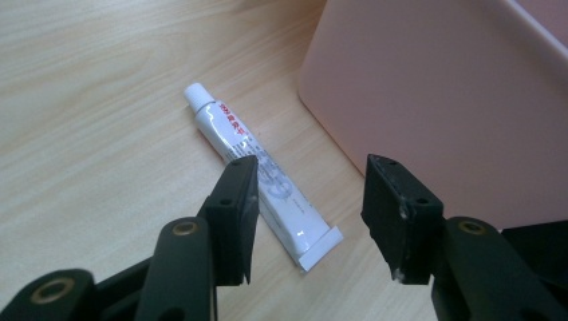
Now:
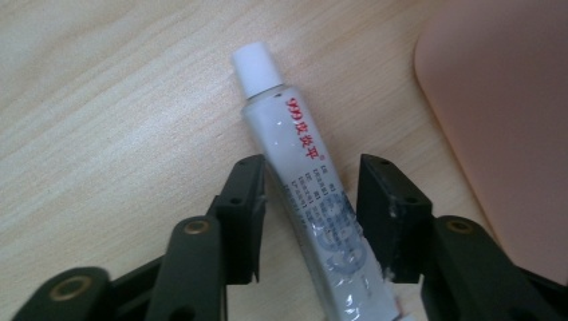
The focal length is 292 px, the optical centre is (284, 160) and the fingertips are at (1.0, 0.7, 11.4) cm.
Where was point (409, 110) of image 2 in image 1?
[300, 119]
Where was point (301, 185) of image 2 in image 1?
[239, 148]
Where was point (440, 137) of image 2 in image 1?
[322, 132]
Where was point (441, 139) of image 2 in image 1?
[323, 133]
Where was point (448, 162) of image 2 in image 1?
[330, 146]
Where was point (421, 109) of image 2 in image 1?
[307, 117]
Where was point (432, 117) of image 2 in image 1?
[315, 121]
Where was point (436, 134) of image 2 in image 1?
[320, 131]
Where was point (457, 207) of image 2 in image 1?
[343, 171]
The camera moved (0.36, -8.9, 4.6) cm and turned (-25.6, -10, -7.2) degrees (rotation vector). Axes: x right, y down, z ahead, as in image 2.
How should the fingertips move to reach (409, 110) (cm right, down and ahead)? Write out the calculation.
In image 1: (300, 119)
Lens distortion: small
With the camera's turn undone = (300, 119) rotated by (25.6, 10, 7.2) degrees = (377, -31)
Parallax in y = -31 - 110 = -141 px
Pixels from centre = -31 - 160 = -191 px
Depth = (focal length * move down - pixels from centre * move ahead) / parallax = (292 * (-8.9) - (-191) * 4.6) / (-141) = (-2598.8 - (-878.6)) / (-141) = -1720.2 / (-141) = 12.2 cm
Right of the camera = (x - centre x) * depth / focal length = (409 - 284) * 12.2 / 292 = 5.2 cm
Down from the camera = (y - centre y) * depth / focal length = (110 - 160) * 12.2 / 292 = -2.1 cm
From the fingertips = (right, down, depth) - fingertips = (5.2, -2.1, 12.2) - (1.0, 0.7, 11.4) = (4.2, -2.8, 0.8) cm
If I closed now, would that point be between the fingertips? no
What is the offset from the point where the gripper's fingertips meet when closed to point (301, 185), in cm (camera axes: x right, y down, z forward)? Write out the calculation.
In image 1: (239, 148)
Lens distortion: small
With the camera's turn undone = (239, 148) rotated by (25.6, 10, 7.2) degrees = (300, 3)
Parallax in y = 3 - 185 = -182 px
Pixels from centre = 3 - 160 = -157 px
Depth = (focal length * move down - pixels from centre * move ahead) / parallax = (292 * (-8.9) - (-157) * 4.6) / (-182) = (-2598.8 - (-722.2)) / (-182) = -1876.6 / (-182) = 10.3 cm
Right of the camera = (x - centre x) * depth / focal length = (301 - 284) * 10.3 / 292 = 0.6 cm
Down from the camera = (y - centre y) * depth / focal length = (185 - 160) * 10.3 / 292 = 0.9 cm
From the fingertips = (right, down, depth) - fingertips = (0.6, 0.9, 10.3) - (1.0, 0.7, 11.4) = (-0.4, 0.2, -1.1) cm
If I closed now, would that point be between the fingertips? yes
